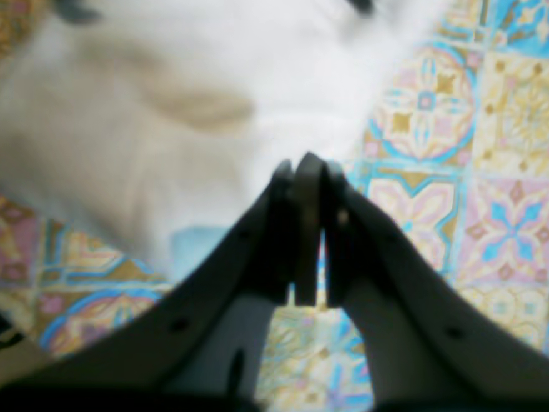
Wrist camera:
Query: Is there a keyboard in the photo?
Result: No, there isn't one.
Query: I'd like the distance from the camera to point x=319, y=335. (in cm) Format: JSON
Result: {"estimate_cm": 23.7}
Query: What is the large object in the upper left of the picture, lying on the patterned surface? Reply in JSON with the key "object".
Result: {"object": "pale cloth"}
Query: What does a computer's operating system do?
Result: It manages the computer's hardware and lets other programs run on it.
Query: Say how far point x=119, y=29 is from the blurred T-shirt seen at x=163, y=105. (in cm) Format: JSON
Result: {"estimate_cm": 4.7}
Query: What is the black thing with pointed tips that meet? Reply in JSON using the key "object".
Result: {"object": "gripper"}
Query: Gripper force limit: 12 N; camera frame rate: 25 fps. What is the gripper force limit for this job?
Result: 12 N
